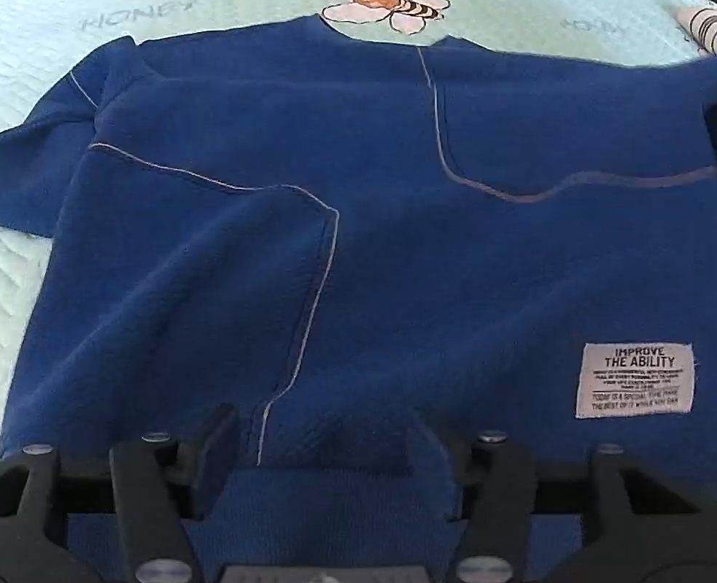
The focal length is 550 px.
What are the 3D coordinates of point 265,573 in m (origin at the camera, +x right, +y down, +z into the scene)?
(-0.011, 0.035, 0.060)

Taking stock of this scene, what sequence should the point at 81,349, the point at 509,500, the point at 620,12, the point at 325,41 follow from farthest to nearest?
the point at 620,12 → the point at 325,41 → the point at 81,349 → the point at 509,500

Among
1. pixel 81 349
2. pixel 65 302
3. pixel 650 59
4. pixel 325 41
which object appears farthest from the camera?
pixel 650 59

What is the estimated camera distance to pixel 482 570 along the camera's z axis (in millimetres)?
61

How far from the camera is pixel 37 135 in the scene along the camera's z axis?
321 millimetres

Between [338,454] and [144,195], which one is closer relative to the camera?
[338,454]

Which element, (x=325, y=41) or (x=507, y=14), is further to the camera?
(x=507, y=14)

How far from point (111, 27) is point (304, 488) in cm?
51.1

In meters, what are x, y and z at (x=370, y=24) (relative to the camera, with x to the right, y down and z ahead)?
(0.015, -0.278, 0.519)

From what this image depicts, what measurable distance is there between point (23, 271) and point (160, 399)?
14.3 cm

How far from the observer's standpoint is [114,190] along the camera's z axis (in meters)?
0.268

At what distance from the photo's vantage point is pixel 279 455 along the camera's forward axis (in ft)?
0.644

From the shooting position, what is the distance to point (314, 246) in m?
0.242

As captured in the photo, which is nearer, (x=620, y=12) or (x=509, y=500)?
(x=509, y=500)

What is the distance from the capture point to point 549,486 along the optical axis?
0.092 meters

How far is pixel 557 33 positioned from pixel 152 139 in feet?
1.696

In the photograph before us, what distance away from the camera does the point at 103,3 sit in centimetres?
52.6

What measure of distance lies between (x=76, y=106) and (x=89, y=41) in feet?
0.590

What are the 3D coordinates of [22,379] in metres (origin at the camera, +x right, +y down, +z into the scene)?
(-0.143, 0.039, 0.199)

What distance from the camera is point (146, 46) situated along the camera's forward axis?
389 mm

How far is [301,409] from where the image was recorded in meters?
0.205

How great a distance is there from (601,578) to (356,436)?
0.488 ft

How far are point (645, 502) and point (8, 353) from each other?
0.271m
